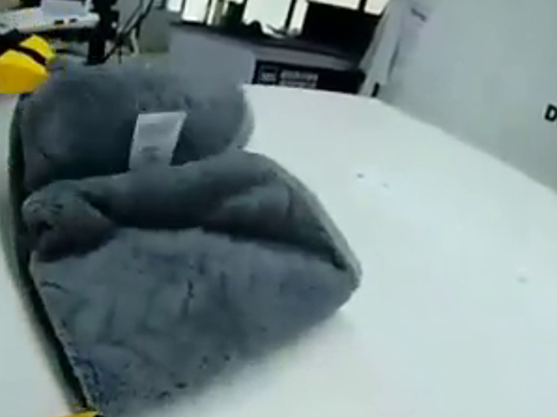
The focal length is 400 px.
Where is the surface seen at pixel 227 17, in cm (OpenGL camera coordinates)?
(-36.5, 130.2, -245.9)

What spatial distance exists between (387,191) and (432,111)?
2.386 metres

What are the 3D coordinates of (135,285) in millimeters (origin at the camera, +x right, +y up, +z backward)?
(-70, -36, -182)

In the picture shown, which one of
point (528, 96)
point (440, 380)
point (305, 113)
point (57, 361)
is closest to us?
point (57, 361)

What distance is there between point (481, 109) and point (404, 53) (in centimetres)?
65.6

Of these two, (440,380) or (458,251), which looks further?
(458,251)

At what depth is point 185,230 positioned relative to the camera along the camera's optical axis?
0.219 meters

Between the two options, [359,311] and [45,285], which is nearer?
[45,285]

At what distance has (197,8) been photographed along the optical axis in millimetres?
5281

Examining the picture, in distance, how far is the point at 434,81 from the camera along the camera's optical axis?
98.25 inches

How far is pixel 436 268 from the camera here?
0.326m

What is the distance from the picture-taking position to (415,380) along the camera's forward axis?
0.673 ft

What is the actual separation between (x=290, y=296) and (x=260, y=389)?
0.171ft

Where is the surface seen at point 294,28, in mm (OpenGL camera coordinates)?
(145, 1996, -4068)

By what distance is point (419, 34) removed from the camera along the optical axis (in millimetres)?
2468

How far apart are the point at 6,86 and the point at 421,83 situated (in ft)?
8.974

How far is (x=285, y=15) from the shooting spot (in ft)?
13.641

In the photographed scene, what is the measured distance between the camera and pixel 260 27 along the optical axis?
2.475 meters

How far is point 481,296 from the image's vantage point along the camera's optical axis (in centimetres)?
30.2

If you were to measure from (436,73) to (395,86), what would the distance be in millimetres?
321

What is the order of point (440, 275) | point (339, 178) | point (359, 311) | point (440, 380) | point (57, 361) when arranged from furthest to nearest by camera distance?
point (339, 178) > point (440, 275) > point (359, 311) > point (440, 380) > point (57, 361)

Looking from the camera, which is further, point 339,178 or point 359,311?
point 339,178

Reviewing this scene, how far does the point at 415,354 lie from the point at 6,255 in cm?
27.9
